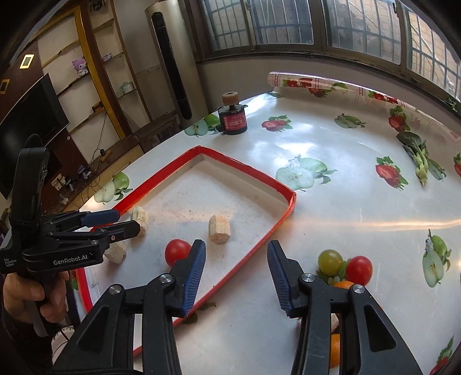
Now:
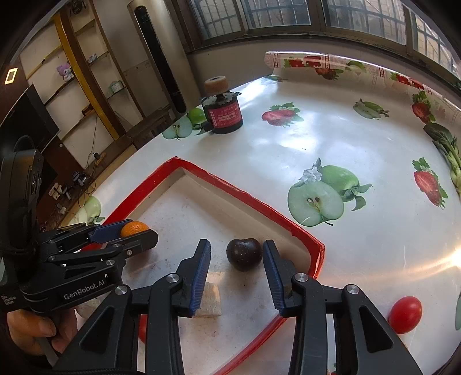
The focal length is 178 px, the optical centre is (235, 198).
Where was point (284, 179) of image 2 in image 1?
[274, 164]
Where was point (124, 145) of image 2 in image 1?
[130, 145]
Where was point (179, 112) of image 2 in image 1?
[185, 119]
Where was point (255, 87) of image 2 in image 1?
[258, 101]
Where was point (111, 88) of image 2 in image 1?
[122, 89]
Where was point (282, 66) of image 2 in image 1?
[281, 85]
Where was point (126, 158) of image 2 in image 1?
[131, 157]
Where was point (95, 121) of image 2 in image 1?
[104, 118]
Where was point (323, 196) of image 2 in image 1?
[300, 175]
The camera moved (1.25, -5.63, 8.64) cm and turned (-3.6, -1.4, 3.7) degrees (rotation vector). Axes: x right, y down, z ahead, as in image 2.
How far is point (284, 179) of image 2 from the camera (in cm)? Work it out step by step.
Match in image 1: (274, 164)
Lens distortion: small
Corrected for the turn = (274, 164) rotated by (3.6, 1.4, -3.7) degrees = (276, 149)
Parallax in y = 149 − 179 = -30 px
Pixels from centre = 149 − 198 = -49 px
Depth = (focal length × move down − pixels from centre × move ahead) / parallax = (178 × (-5.63) − (-49) × 8.64) / (-30) = (-1002.14 − (-423.36)) / (-30) = -578.78 / (-30) = 19.3 cm
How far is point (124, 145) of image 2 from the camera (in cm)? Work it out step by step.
Match in image 1: (130, 145)
Lens distortion: too large to triangulate
Depth by eye ≈ 142.7 cm
